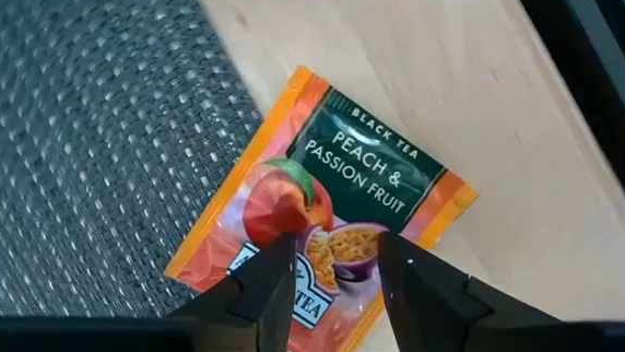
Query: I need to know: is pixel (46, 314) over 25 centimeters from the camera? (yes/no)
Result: No
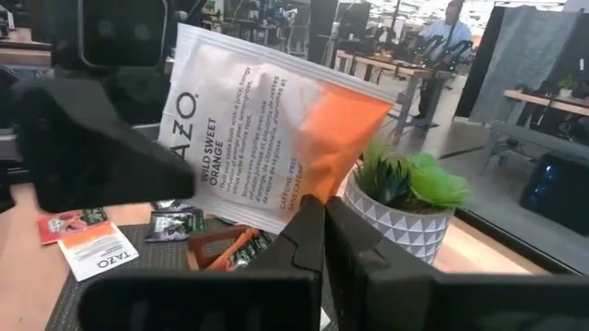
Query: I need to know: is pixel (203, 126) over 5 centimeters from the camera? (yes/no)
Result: Yes
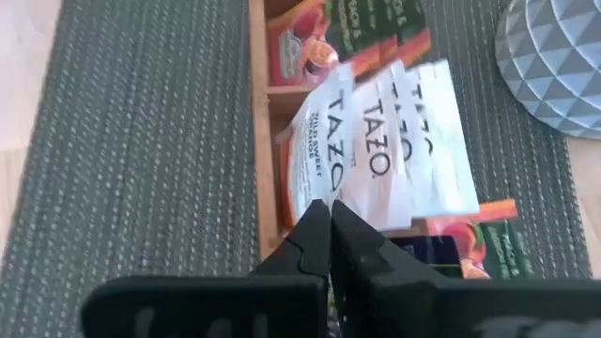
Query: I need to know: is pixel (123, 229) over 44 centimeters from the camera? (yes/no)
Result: No
